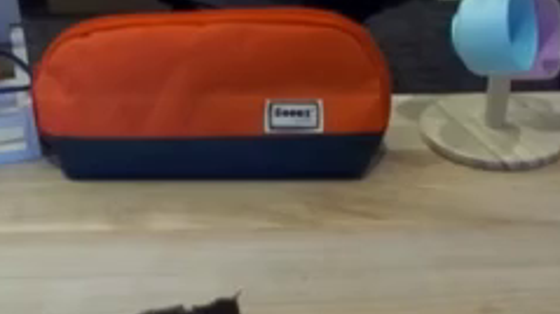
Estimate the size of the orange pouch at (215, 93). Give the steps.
Real size ≈ 23.1 cm
Edges: (33, 93), (390, 93)
Size in pixels = 390 - 33 = 357 px
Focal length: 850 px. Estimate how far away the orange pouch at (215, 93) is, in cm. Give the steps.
Depth = focal length × real size / size in pixels = 850 × 23.1 / 357 = 55.0 cm
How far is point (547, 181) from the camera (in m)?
0.555
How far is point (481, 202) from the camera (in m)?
0.539
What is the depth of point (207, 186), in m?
0.560
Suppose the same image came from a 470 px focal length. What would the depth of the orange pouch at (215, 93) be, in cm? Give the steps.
Depth = focal length × real size / size in pixels = 470 × 23.1 / 357 = 30.4 cm
